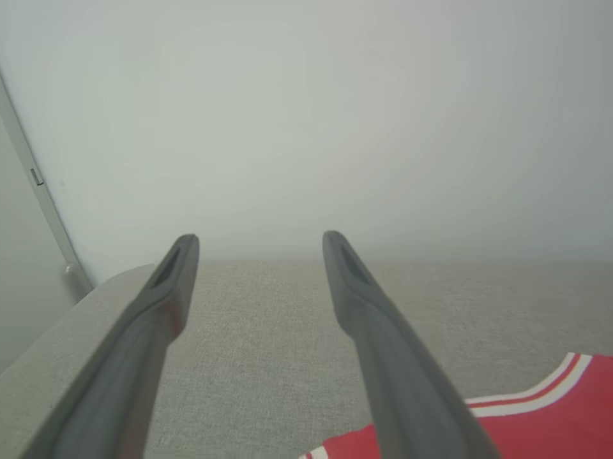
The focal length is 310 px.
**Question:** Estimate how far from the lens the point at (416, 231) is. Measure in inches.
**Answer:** Somewhere near 22.8 inches.

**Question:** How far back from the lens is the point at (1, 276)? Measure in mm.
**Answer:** Approximately 502 millimetres.

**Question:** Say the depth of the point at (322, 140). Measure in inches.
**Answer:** Depth: 20.5 inches.

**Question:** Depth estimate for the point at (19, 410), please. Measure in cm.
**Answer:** The camera is 23.8 centimetres from the point at (19, 410).

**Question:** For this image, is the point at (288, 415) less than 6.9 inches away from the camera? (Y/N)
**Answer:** N

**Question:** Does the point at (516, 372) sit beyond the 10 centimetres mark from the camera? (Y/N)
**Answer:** Y

